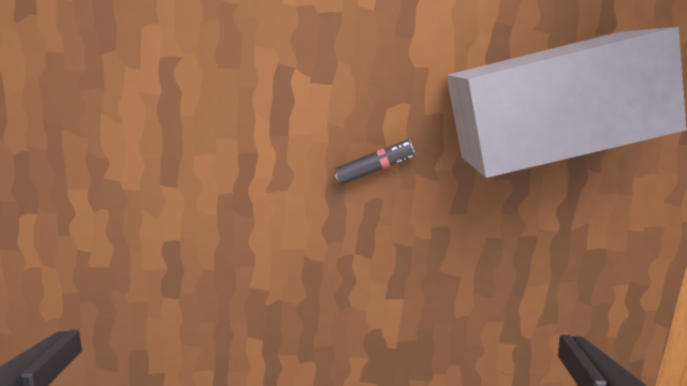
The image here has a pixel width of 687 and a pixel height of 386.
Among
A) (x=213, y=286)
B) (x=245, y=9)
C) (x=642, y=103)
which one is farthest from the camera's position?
(x=213, y=286)

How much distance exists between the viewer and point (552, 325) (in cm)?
31.6

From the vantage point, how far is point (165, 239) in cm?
30.1

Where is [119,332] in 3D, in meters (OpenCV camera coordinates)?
(-0.138, 0.086, 0.316)

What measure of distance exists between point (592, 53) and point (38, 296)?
0.33 m

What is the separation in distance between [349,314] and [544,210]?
0.430 ft

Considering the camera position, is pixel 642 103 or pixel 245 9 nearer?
pixel 642 103

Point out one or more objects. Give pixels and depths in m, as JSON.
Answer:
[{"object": "battery", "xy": [375, 162], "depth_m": 0.279}, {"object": "block", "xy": [569, 100], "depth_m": 0.231}]

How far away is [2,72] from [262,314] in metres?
0.20

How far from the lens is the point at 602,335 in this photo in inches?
12.52

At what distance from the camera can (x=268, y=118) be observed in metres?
0.28

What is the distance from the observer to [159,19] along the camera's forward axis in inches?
10.60

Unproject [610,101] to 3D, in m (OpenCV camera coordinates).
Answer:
(0.120, -0.041, 0.232)

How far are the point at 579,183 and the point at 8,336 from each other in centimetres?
35.5

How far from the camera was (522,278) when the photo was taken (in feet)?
1.01

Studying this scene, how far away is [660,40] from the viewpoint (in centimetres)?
22.5

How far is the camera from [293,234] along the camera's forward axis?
30.0cm

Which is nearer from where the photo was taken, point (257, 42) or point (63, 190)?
point (257, 42)
